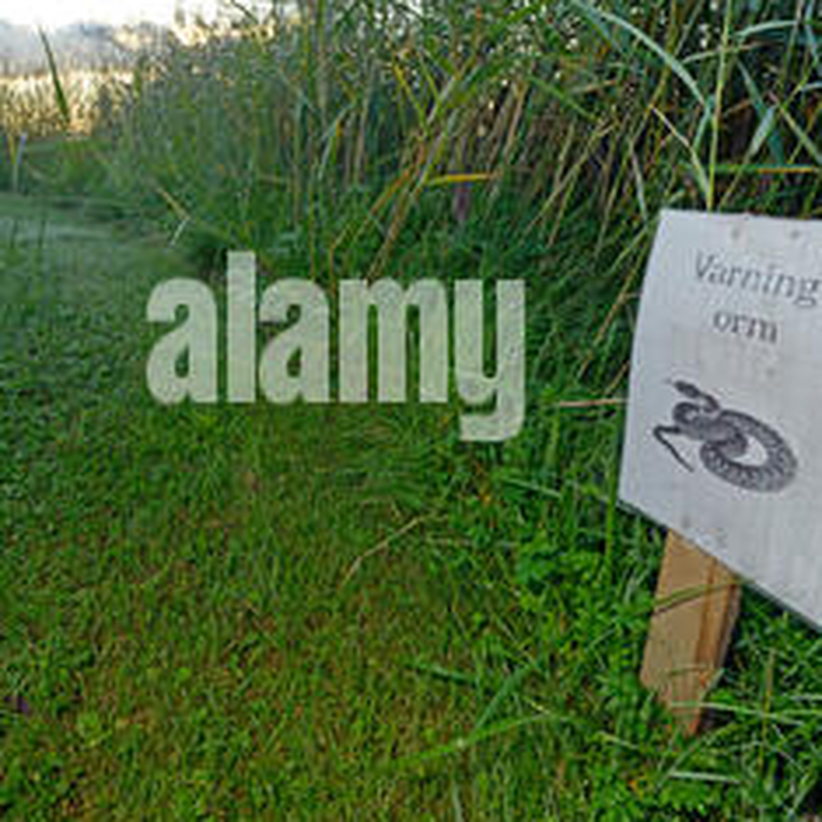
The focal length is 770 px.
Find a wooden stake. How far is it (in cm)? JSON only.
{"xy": [690, 627], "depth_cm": 50.5}
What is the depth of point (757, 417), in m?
0.455
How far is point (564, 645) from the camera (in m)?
0.563
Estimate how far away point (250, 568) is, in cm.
65.9
